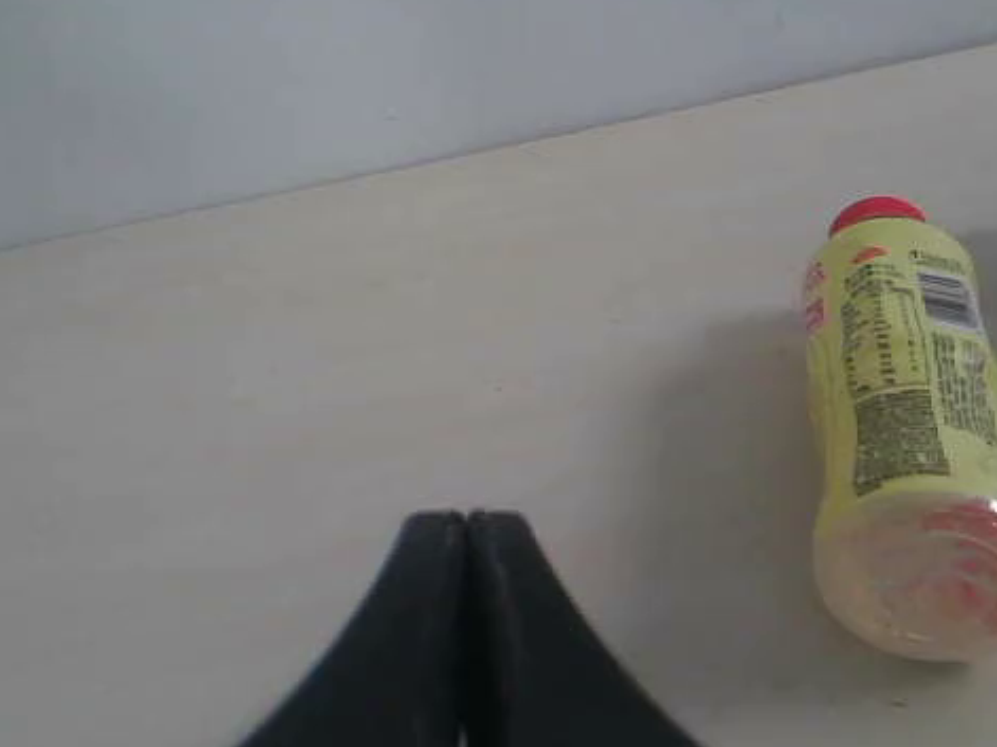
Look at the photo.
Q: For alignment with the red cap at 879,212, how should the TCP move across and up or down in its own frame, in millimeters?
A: Move the gripper 166mm to the right and 39mm down.
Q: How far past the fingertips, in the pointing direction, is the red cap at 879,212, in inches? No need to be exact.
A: Still 12in.
